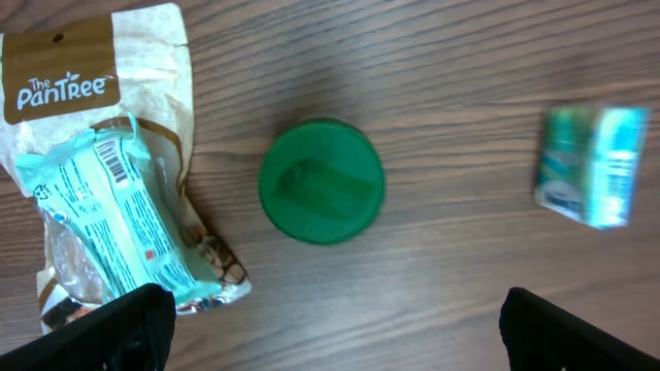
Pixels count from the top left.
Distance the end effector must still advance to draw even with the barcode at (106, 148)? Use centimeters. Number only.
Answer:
11.0
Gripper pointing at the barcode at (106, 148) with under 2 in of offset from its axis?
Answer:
no
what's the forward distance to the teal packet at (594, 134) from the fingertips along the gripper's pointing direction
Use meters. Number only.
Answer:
0.126
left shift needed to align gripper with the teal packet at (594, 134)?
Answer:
no
